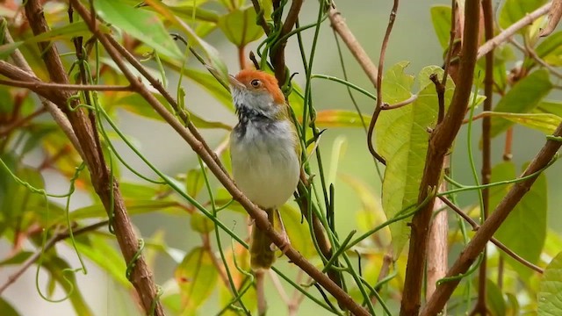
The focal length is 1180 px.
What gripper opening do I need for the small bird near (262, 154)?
3.9 centimetres.
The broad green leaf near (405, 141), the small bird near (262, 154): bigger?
The small bird.
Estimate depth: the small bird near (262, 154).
67.2 centimetres.
